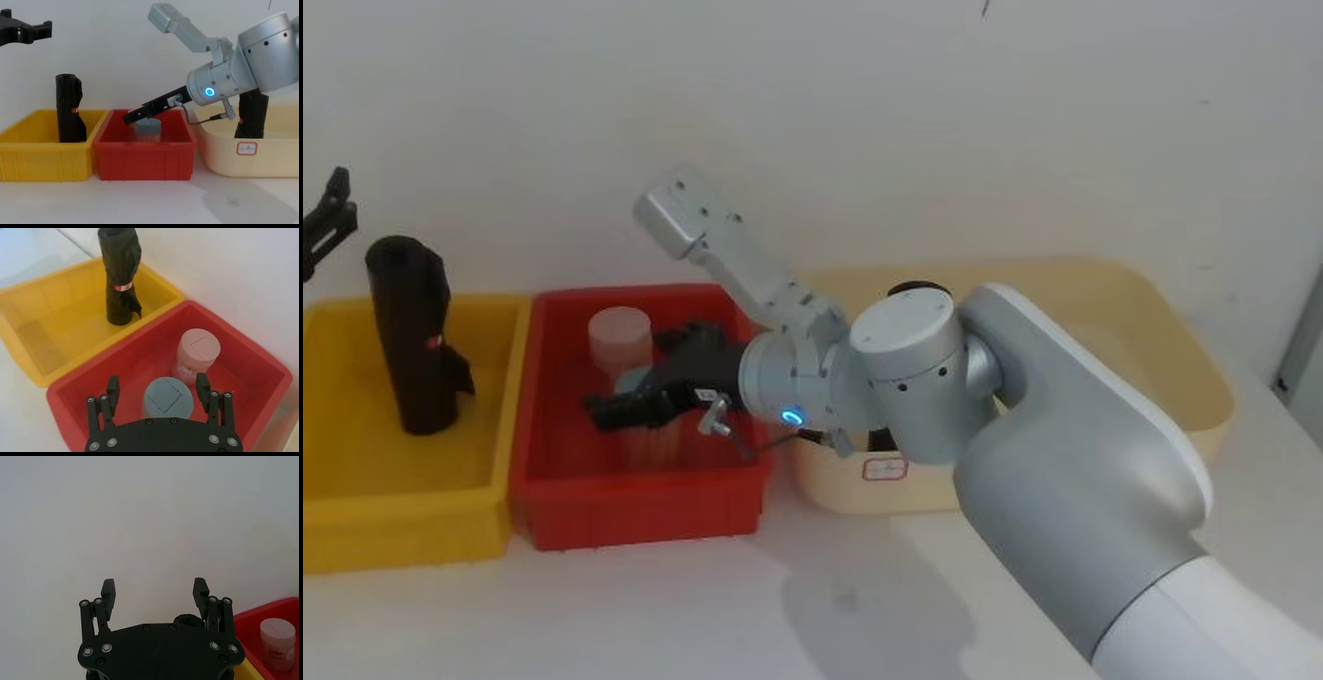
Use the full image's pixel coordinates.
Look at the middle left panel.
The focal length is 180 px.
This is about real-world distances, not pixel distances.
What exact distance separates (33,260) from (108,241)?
32.2cm

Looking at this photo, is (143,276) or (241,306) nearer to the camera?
(241,306)

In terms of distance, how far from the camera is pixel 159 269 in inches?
12.72

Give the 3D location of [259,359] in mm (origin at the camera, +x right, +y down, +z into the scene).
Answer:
(146, 27, 244)

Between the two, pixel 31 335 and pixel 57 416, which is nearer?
pixel 57 416

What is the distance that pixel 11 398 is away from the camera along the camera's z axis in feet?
0.80

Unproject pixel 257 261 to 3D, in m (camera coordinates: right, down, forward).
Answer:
(0.122, -0.089, 0.206)

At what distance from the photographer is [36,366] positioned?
201mm

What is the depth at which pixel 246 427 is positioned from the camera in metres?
0.19

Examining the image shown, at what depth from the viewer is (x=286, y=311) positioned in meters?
0.21

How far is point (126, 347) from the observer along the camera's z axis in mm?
231

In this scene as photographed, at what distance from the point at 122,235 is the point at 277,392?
25.6 cm

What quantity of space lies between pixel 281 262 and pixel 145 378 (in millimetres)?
216

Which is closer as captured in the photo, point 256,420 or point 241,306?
point 256,420

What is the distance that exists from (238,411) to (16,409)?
0.30 m

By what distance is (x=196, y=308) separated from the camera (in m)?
0.28

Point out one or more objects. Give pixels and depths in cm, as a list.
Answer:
- pale pink-lidded jar [197, 349]: 21.9 cm

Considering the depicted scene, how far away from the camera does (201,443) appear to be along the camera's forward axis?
0.323 ft
